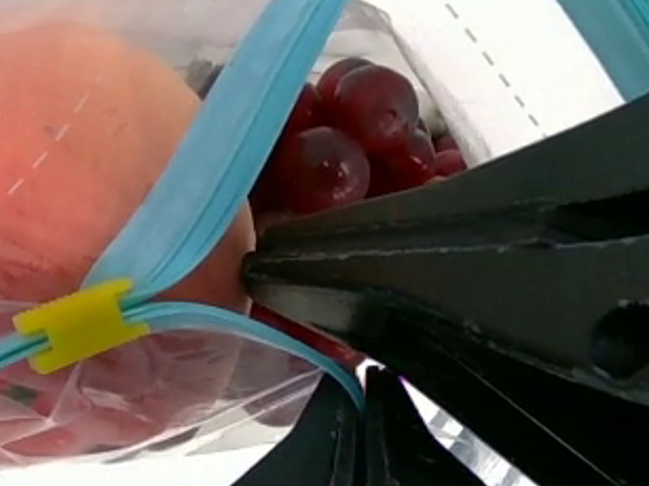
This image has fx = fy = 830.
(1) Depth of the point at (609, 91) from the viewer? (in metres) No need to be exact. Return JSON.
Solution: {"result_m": 0.35}
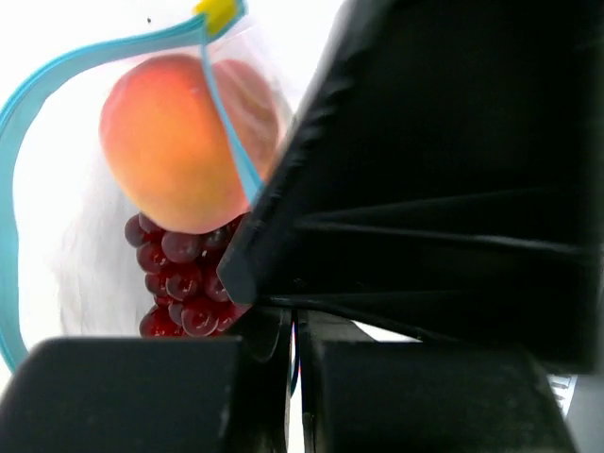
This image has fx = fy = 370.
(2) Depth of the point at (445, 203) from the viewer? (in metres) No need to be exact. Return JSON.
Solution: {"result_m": 0.06}
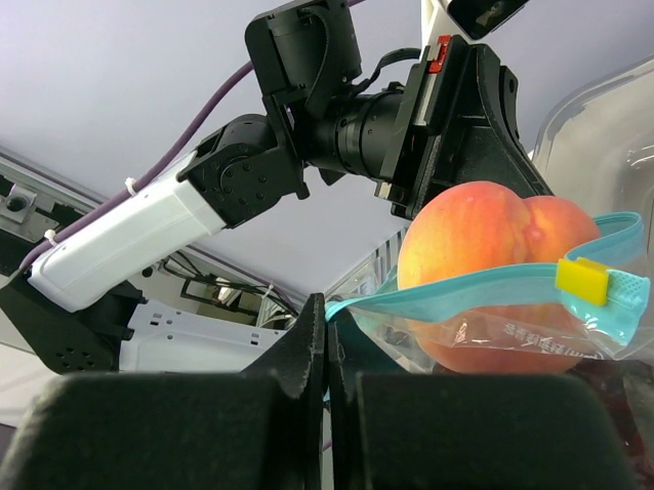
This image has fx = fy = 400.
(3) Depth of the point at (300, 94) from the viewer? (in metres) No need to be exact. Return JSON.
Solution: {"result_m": 0.27}
